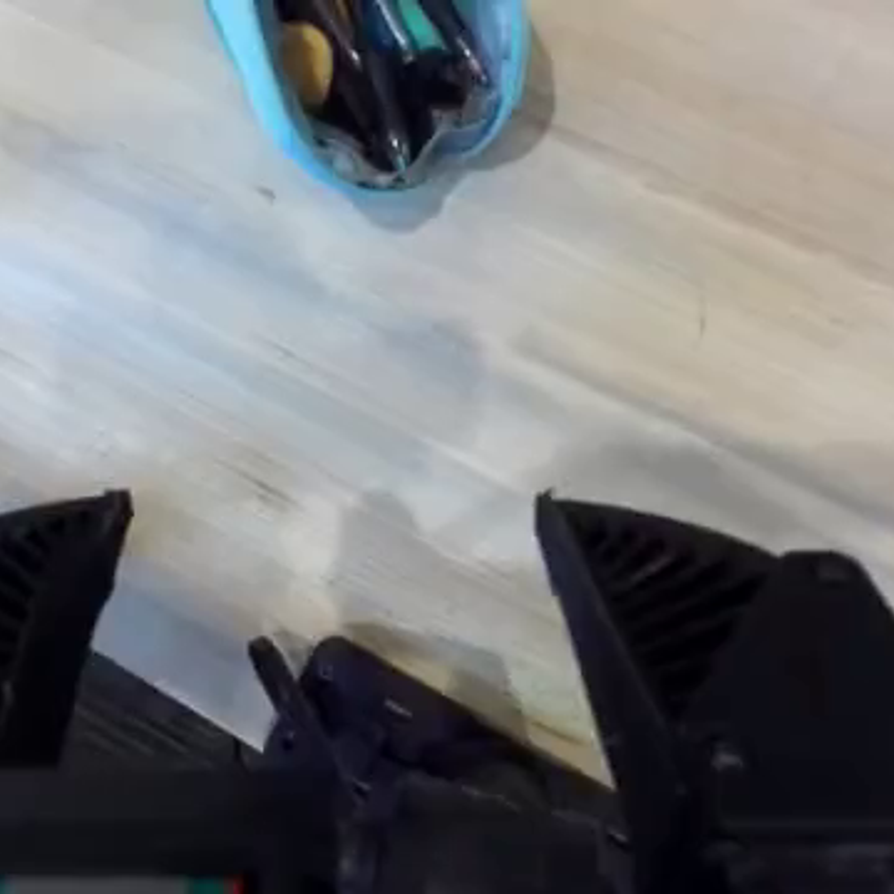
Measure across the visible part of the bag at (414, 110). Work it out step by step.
Real span ≈ 10.1 cm
Opposite edges: (254, 110), (515, 110)
Apparent span = 515 - 254 = 261 px
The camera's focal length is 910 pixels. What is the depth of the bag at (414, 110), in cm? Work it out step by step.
Distance from the camera = focal length × real span / apparent span = 910 × 10.1 / 261 = 35.2 cm
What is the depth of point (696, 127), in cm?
38.5
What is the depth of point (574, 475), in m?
0.401
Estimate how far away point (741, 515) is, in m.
0.387
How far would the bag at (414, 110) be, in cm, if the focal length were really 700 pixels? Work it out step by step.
Distance from the camera = focal length × real span / apparent span = 700 × 10.1 / 261 = 27.1 cm
